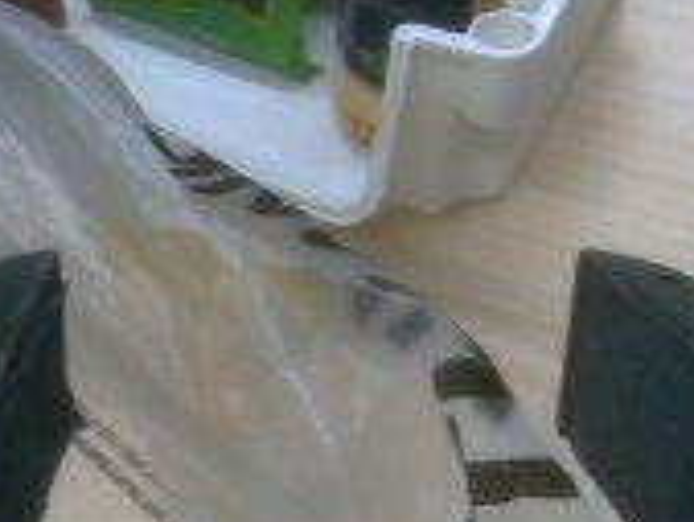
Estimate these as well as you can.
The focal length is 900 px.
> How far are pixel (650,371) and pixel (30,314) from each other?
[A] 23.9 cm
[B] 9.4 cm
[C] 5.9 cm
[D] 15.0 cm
[C]
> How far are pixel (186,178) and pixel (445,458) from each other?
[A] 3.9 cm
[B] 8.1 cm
[B]
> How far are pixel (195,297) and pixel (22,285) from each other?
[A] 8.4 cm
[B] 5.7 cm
[B]
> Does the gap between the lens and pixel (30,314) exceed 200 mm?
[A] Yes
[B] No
[B]
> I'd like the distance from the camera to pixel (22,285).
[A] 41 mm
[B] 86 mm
[B]
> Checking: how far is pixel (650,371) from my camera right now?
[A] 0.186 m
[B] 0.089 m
[B]
